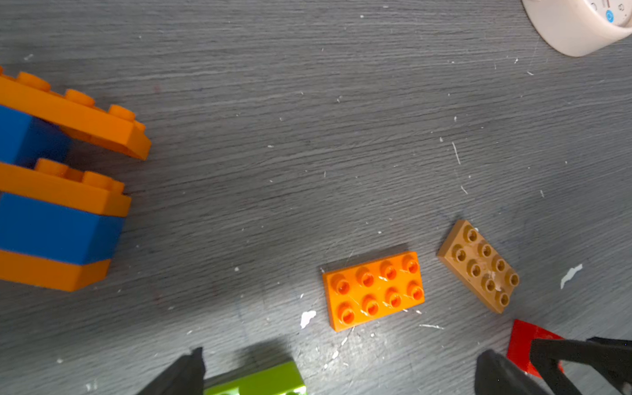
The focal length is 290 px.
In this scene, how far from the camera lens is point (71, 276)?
0.117 m

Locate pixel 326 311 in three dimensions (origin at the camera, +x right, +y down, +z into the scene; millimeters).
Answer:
(7, 65, 177)

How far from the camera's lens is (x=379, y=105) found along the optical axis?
0.662 feet

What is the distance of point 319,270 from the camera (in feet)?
0.586

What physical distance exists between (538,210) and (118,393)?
0.308 m

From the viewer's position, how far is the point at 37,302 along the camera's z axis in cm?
13.8

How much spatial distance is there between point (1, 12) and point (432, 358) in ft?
0.967

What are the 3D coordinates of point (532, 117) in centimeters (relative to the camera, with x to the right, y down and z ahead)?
(18.8, -6.5, 24.7)

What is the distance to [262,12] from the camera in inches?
7.23

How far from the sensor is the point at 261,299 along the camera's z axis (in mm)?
167

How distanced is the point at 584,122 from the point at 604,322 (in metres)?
0.176

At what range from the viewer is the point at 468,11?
23.6 cm

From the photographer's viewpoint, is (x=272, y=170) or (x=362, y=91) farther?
(x=362, y=91)

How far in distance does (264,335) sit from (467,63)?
0.237 metres

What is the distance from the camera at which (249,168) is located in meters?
0.172

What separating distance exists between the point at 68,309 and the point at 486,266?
244 mm

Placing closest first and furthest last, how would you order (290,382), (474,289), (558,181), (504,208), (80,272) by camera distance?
(80,272) < (290,382) < (474,289) < (504,208) < (558,181)

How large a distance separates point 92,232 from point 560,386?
252 millimetres

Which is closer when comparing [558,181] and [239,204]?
[239,204]

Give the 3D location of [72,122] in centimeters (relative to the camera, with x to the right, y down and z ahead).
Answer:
(-9.5, -2.7, 12.2)

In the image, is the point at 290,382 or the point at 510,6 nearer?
the point at 290,382

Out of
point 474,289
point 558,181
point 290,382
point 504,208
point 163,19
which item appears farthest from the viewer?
point 558,181

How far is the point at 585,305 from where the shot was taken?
0.246m
